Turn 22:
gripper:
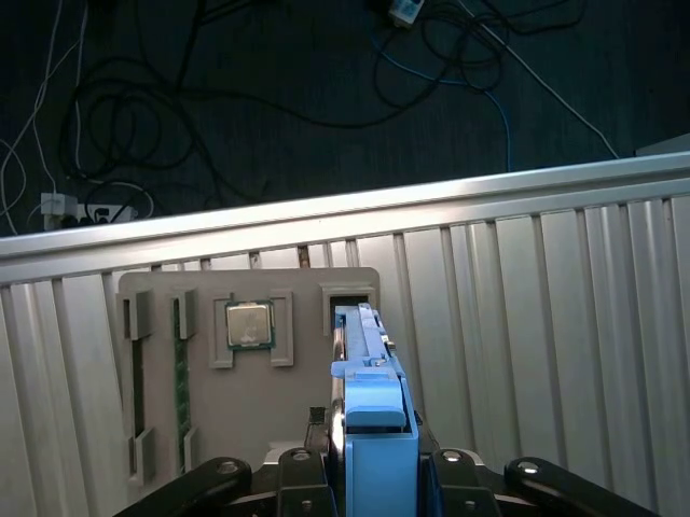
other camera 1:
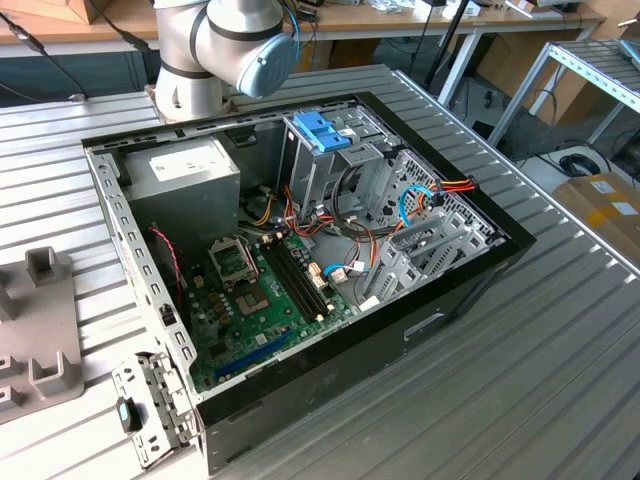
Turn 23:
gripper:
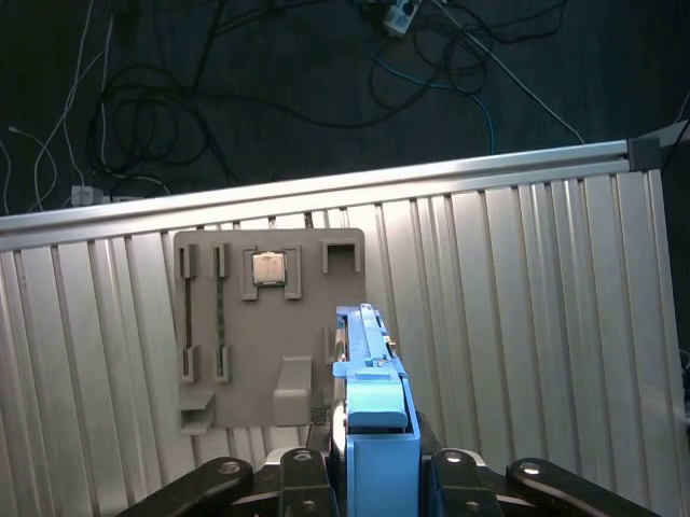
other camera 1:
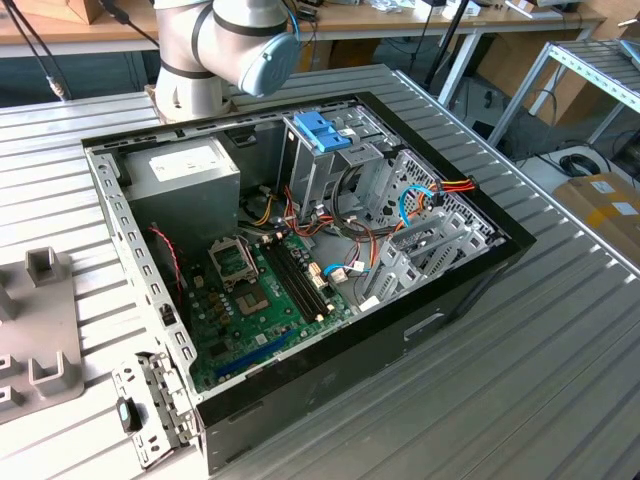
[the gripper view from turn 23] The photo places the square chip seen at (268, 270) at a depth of 454 mm.
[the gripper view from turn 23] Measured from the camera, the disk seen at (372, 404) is 115 mm away.
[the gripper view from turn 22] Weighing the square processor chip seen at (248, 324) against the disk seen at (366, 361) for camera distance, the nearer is the disk.
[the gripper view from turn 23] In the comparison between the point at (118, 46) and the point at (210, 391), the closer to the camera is the point at (210, 391).
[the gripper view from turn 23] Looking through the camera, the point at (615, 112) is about 1382 mm away.
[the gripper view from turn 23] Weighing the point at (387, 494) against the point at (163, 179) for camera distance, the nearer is the point at (387, 494).
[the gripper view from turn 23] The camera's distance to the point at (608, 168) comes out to 494 mm.
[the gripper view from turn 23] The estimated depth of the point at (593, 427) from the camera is 499 mm.
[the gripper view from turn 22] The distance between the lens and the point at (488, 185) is 359 mm.
